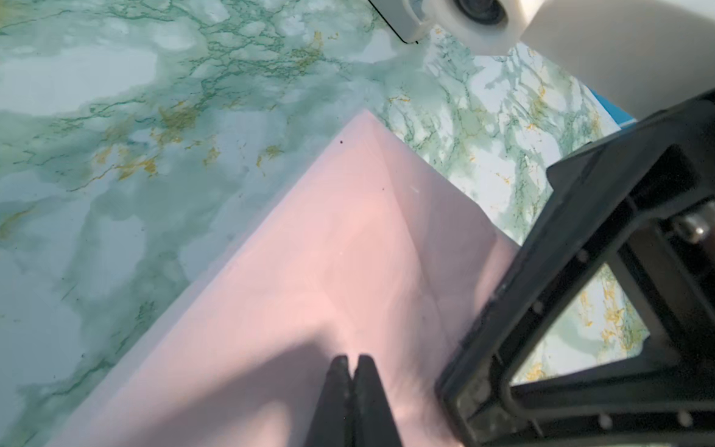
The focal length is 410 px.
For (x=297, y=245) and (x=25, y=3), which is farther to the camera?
(x=25, y=3)

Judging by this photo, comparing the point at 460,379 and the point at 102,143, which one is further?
the point at 102,143

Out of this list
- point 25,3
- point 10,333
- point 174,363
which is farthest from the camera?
point 25,3

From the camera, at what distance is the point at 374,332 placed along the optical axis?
0.11 metres

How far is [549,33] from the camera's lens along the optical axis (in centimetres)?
11.7

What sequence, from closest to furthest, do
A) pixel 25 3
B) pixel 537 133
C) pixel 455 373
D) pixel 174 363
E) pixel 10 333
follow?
pixel 174 363 < pixel 455 373 < pixel 10 333 < pixel 25 3 < pixel 537 133

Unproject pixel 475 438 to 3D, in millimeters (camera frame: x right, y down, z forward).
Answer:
(27, 44, 104)

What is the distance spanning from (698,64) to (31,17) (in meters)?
0.30

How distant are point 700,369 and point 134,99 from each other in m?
0.26

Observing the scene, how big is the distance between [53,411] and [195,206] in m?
0.10

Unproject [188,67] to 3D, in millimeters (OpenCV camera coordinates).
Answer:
(-109, -95, 249)

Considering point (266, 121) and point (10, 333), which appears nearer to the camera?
point (10, 333)

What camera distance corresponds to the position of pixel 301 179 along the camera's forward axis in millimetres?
109

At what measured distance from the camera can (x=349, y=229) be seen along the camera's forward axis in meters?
0.11

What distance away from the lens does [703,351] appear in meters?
0.10

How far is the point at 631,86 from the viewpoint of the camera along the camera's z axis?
0.386 ft

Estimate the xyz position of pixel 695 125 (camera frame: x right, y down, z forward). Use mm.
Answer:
(73, -20, 88)

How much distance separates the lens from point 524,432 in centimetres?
10.4

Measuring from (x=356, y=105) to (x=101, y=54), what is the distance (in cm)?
17.6

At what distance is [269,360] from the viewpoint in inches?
3.73

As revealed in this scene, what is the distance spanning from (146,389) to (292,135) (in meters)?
0.21

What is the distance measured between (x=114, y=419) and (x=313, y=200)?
0.06 m

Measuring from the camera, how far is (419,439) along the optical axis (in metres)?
0.11
